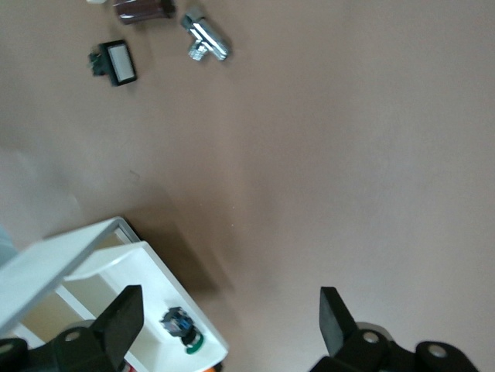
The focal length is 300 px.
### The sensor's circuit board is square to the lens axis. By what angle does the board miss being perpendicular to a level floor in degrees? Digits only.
51

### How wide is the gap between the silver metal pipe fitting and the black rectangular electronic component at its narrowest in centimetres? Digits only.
9.6

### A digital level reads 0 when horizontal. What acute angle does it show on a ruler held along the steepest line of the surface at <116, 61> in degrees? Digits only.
75

